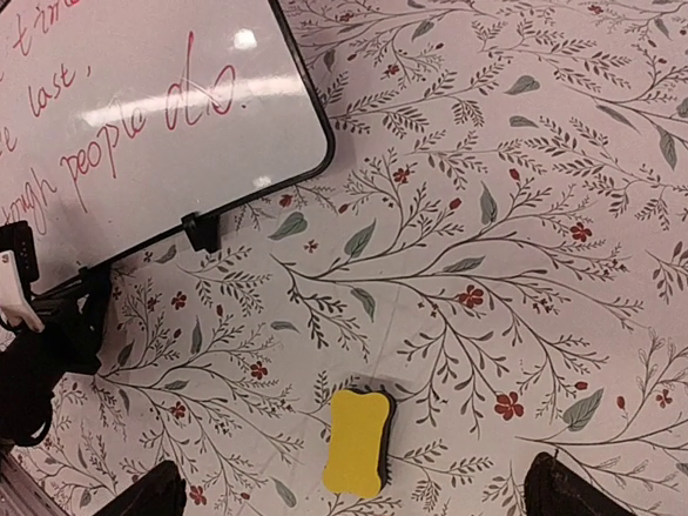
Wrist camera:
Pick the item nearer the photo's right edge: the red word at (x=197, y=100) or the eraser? The eraser
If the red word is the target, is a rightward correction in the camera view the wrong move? Yes
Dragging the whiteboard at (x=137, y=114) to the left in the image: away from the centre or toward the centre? Away from the centre
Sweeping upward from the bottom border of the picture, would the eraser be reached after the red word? No
